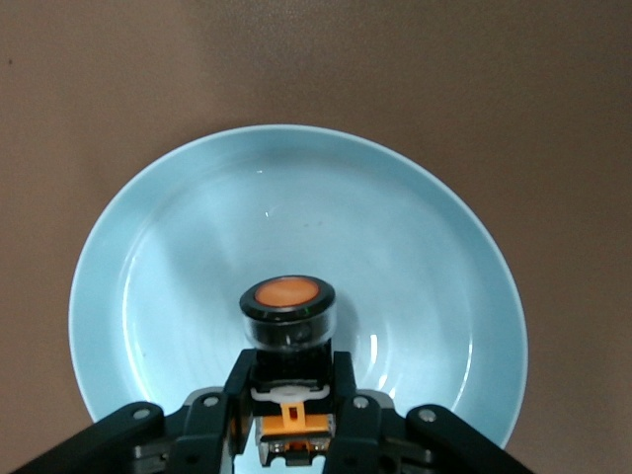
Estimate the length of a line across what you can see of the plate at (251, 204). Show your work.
True span ≈ 17.1 cm
Edge pixels: (78, 265), (516, 293)
Span in pixels = √((516 - 78)² + (293 - 265)²) = 439 px
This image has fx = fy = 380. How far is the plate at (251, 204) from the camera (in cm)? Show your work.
Depth = focal length · true span / span in pixels = 380 · 17.1 / 439 = 14.8 cm
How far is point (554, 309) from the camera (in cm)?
15.5
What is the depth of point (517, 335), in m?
0.140
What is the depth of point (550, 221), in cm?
14.9
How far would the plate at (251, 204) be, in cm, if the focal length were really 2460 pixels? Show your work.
Depth = focal length · true span / span in pixels = 2460 · 17.1 / 439 = 95.8 cm
